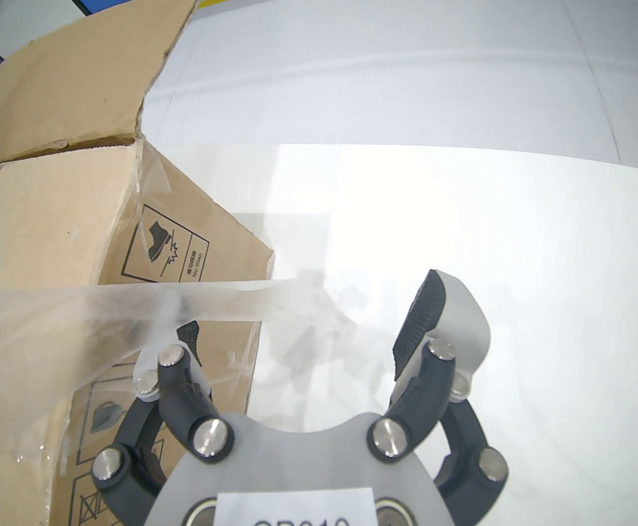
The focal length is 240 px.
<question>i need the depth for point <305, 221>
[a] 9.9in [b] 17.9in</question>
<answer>a</answer>
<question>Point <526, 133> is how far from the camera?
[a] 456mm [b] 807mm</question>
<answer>b</answer>
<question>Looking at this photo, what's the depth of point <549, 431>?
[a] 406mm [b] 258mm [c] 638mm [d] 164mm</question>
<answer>d</answer>
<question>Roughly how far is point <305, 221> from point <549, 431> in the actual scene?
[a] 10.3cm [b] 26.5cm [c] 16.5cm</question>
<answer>b</answer>
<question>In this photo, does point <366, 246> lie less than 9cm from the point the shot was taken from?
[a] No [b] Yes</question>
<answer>a</answer>
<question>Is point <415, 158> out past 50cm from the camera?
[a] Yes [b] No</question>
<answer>b</answer>
